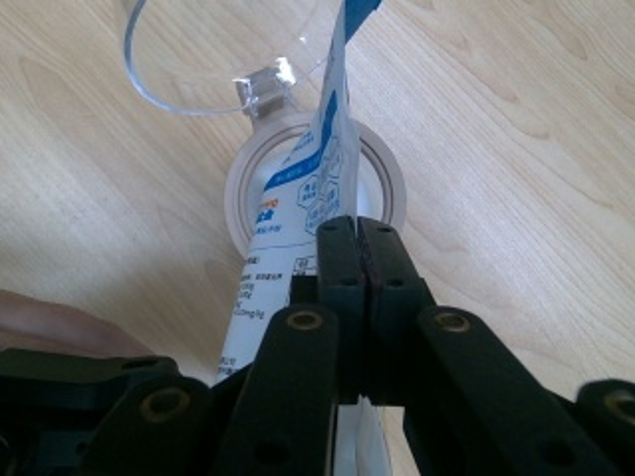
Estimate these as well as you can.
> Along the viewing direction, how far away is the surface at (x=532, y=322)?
Around 287 mm
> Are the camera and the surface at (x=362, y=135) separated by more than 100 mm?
Yes
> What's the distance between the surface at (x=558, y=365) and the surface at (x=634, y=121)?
Around 175 mm
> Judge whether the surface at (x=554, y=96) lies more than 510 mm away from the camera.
No
